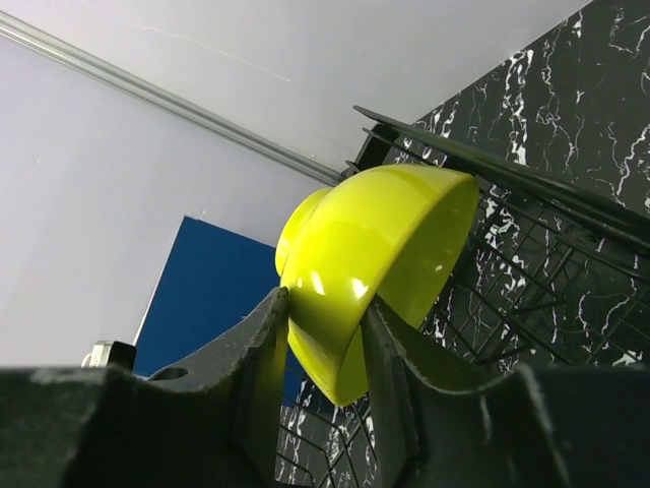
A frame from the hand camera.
Q1. Estimate the distance from the camera to the surface at <610, 280>. I need it in millimeters.
A1. about 336 millimeters

Q2. is the surface at <464, 315> nearer to camera compared to the surface at <167, 214>
A2. yes

Q3. ok so the surface at <610, 150> and the surface at <128, 34>, which one is further away from the camera in this shot
A3. the surface at <128, 34>

Q4. Check whether the distance from the camera to the surface at <287, 88> is below 2000 millimeters.
A4. yes

Q5. What's the depth to the surface at <108, 398>, in millimeters?
A5. about 33 millimeters

Q6. Now find how far the surface at <167, 214> is from the surface at <287, 88>. I need it in millimeters.
A6. about 345 millimeters

Q7. Please give distance of the surface at <464, 315> from the surface at <610, 150>. I need it in millimeters.
A7. about 224 millimeters

